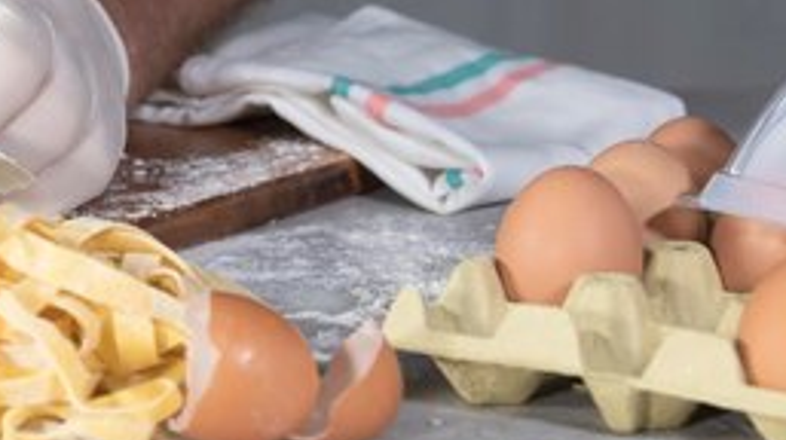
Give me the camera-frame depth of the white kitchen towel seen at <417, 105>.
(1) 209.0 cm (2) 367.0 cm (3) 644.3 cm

1

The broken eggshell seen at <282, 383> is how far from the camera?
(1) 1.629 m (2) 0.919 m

1

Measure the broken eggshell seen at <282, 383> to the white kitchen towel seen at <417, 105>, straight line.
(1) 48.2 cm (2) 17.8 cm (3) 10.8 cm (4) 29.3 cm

1

